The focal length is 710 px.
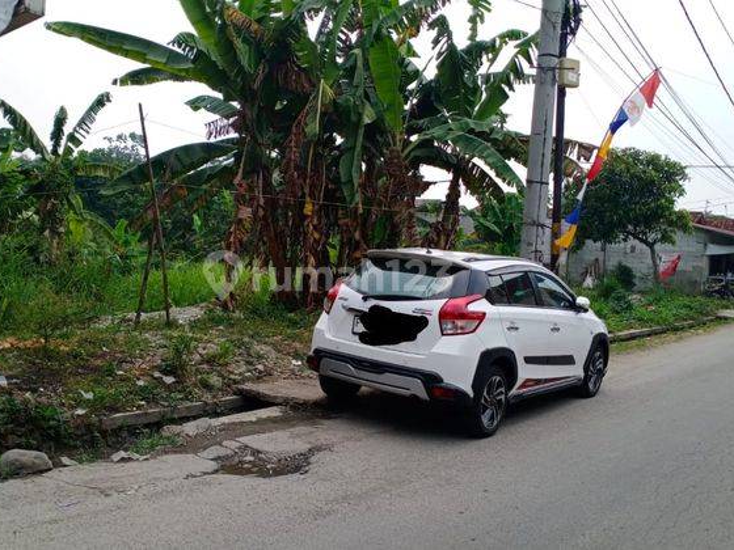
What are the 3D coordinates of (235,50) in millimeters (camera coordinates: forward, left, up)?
(9781, 1826, 3114)

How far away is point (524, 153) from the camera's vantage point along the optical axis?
12.4 meters

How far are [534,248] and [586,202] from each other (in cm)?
1633

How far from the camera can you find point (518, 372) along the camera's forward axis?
6.95 meters

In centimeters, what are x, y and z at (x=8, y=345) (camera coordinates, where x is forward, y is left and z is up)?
(710, 367, -72)

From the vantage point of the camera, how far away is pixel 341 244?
11565 mm

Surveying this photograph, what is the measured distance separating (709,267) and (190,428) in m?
28.7

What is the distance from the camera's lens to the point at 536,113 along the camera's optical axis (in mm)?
10702

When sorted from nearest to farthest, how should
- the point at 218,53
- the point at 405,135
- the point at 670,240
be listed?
the point at 218,53 < the point at 405,135 < the point at 670,240

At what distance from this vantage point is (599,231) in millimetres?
25906

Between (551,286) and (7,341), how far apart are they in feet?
19.3

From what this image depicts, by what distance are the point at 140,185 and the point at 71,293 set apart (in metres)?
1.92

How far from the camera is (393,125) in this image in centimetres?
1069

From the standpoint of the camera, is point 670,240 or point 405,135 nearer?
point 405,135

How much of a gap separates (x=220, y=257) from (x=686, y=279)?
23605mm

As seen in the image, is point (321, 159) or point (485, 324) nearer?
point (485, 324)

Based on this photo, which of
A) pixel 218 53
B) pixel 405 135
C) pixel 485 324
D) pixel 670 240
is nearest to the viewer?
pixel 485 324

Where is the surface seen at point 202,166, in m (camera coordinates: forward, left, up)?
(11.48, 2.68, 1.76)

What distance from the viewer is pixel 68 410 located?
6.05 metres

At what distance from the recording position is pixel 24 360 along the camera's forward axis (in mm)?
6702

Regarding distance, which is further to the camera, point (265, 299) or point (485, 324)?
point (265, 299)

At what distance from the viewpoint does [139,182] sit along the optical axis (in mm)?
10338

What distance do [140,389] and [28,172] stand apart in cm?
645
